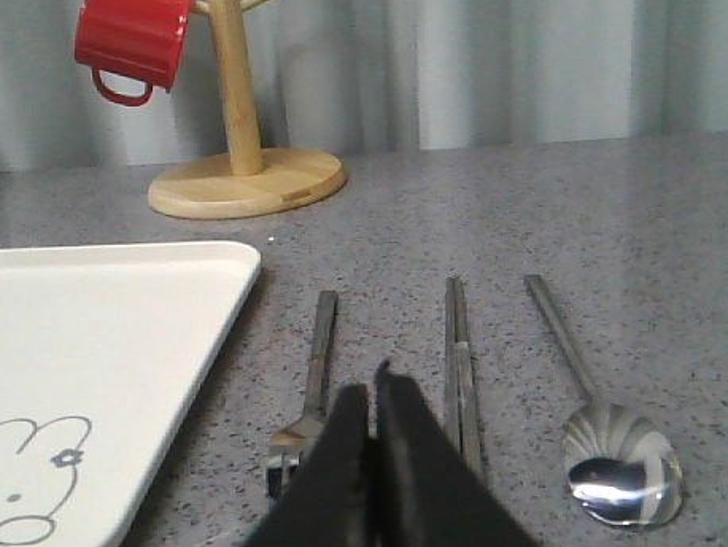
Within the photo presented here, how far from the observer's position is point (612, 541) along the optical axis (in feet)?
0.790

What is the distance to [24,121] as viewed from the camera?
2.257ft

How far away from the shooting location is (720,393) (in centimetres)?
30.5

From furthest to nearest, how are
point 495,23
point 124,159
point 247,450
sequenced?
1. point 124,159
2. point 495,23
3. point 247,450

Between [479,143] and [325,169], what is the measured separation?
0.153 m

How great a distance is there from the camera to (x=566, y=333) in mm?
351

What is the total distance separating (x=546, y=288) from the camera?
39.7 centimetres

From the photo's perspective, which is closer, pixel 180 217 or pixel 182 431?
pixel 182 431

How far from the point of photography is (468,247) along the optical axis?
458 mm

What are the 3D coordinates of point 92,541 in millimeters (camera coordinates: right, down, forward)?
(-79, 78, 235)

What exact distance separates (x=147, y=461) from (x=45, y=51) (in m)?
0.519

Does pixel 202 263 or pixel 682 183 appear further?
pixel 682 183

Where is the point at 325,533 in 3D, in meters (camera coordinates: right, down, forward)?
(-0.004, 0.025, 0.077)

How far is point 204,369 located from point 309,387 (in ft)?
0.145

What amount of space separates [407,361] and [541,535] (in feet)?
0.368

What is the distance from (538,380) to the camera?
32.3cm

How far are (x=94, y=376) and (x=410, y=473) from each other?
29.3 centimetres

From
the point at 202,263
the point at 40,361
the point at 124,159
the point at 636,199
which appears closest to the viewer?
the point at 40,361

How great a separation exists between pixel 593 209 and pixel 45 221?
0.378 meters

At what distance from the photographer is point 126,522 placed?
245 mm

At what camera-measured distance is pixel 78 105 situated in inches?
27.25

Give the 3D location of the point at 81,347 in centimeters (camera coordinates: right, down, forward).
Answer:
(-13.4, 3.5, 37.6)

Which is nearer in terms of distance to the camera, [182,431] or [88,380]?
[182,431]
